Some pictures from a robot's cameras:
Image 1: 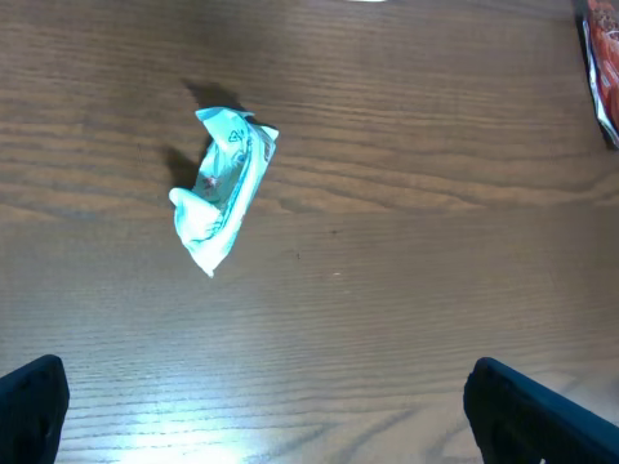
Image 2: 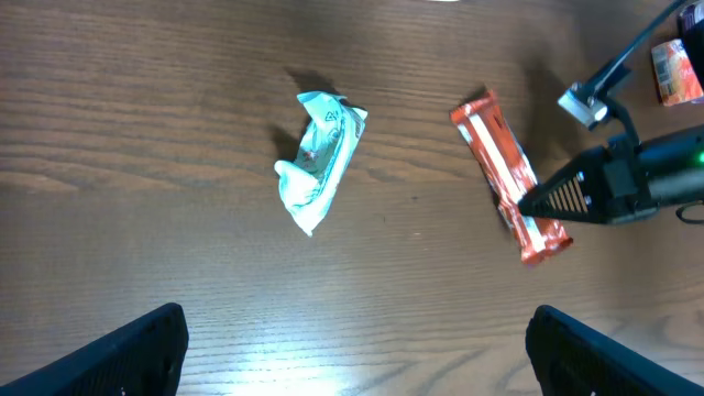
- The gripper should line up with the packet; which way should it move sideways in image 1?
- left
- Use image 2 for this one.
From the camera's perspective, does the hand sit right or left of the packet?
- left
